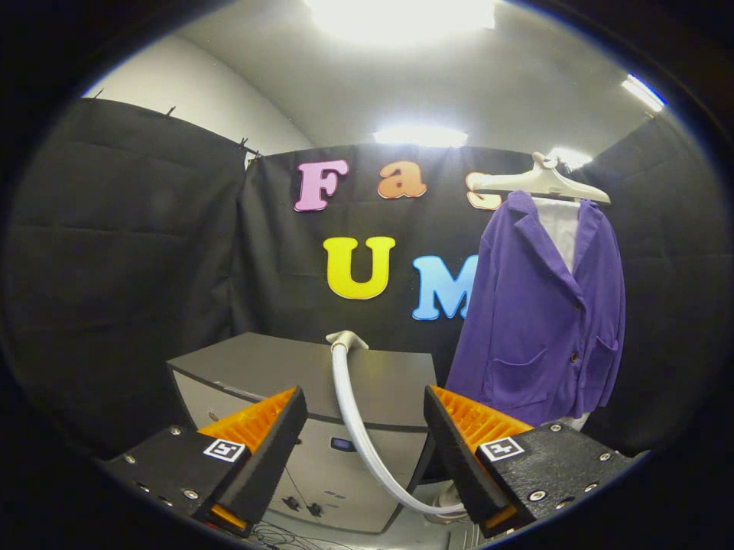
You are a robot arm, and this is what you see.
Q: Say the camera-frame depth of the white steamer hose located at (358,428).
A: Somewhere near 24.5 cm.
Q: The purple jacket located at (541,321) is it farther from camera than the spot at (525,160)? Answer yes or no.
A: no
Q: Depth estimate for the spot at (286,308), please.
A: Looks like 105.9 cm.
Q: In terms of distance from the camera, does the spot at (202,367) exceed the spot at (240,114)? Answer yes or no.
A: no
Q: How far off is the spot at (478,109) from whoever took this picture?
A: Approximately 186.8 cm.
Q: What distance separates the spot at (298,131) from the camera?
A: That's 228.9 cm.
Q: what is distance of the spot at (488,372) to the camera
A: Its depth is about 42.0 cm.
